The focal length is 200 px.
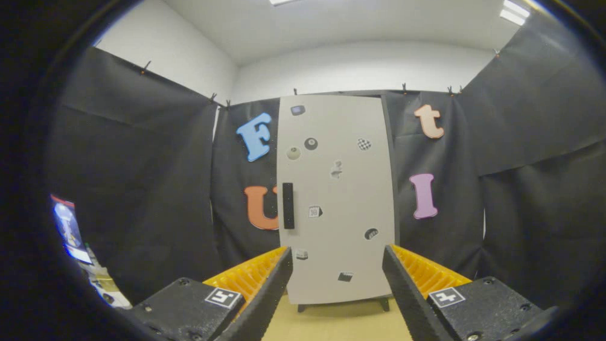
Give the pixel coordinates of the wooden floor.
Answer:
(333, 332)

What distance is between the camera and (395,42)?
184.1 centimetres

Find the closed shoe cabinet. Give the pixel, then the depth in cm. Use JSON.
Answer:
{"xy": [336, 192], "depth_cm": 61.9}

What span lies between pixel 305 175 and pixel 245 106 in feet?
4.076

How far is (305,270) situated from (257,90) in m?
2.454

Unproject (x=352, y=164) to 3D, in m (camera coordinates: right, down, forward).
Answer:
(0.162, -0.023, 0.631)

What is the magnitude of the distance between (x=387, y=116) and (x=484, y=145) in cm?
86.8

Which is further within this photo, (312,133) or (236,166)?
(236,166)

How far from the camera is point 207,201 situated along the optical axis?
1.367 metres

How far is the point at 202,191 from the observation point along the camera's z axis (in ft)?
4.396

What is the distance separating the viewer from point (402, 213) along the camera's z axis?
3.810 feet

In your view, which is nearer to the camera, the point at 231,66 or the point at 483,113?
the point at 483,113

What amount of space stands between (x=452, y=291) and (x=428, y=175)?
52.33 inches

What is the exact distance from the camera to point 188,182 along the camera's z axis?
4.090 feet

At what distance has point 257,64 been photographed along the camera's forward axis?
99.14 inches

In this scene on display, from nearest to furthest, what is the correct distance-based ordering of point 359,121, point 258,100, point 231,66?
point 359,121
point 258,100
point 231,66

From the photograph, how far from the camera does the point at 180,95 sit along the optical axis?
1.181m

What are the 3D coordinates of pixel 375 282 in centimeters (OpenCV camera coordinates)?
(23.7, 45.5, 55.6)

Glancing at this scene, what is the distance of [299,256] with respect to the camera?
1.945 ft
